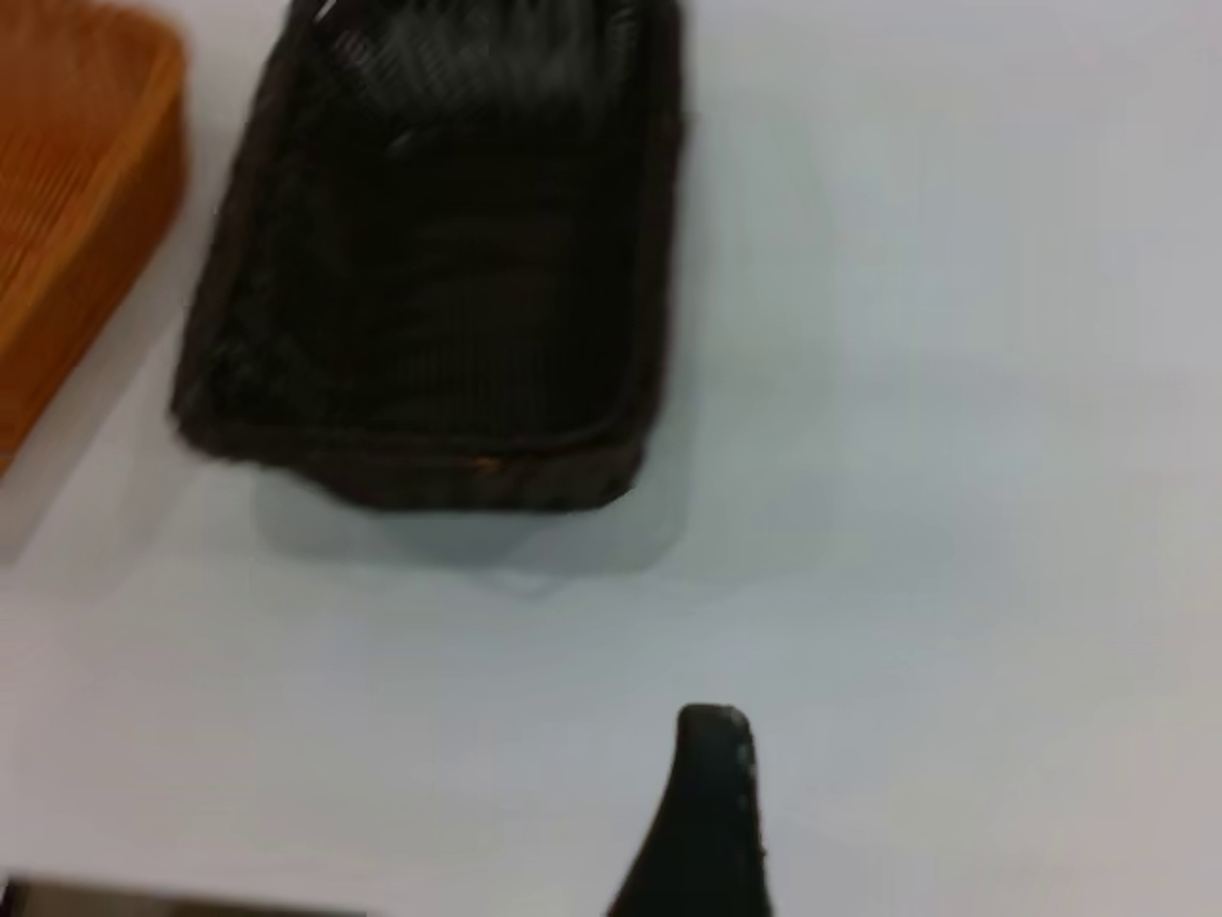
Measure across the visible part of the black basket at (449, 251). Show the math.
Actual span ≈ 19.1 cm
Opposite edges: (214, 231), (671, 266)
Span in the image = √((671 − 214)² + (266 − 231)²) = 458 px
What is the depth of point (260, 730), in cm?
48.6
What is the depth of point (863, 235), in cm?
58.2
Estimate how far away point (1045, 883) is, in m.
0.436
